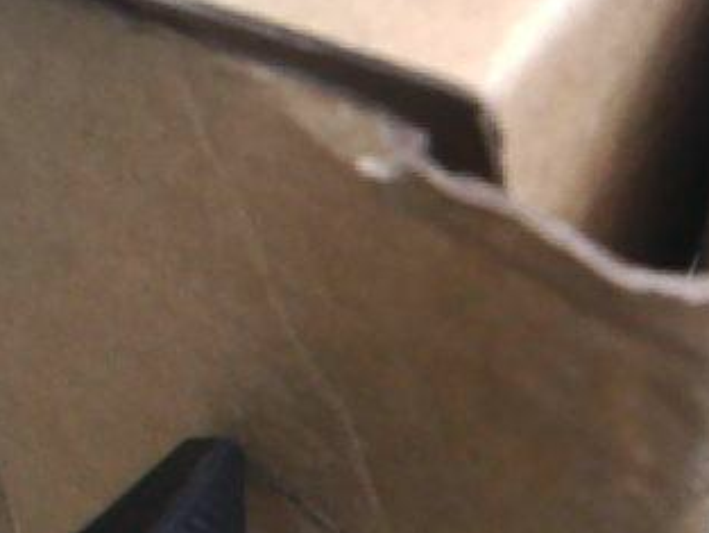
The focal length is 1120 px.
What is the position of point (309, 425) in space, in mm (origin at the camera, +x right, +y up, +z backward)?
(-5, -16, -116)

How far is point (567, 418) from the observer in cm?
9.1

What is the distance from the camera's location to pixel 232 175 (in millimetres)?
101

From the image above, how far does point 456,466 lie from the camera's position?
104 mm

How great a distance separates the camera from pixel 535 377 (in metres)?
0.091

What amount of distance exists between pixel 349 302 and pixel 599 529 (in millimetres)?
30

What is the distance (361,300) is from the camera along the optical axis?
0.325 ft

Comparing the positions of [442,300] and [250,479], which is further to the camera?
[250,479]

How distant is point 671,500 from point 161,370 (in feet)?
0.203

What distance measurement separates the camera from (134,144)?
108mm

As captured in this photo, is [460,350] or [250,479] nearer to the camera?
[460,350]

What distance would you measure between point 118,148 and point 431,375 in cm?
3.8

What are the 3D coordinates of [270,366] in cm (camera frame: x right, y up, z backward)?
(-0.8, -1.0, -11.4)

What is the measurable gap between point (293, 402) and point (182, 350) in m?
0.016

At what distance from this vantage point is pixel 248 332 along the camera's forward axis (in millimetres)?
114

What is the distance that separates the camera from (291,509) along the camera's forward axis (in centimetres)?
12.8

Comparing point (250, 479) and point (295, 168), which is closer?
point (295, 168)

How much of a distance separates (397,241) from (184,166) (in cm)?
2.4

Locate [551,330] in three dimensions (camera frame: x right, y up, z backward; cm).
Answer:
(1.5, -0.5, -8.7)

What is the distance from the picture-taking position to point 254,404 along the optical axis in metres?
0.121
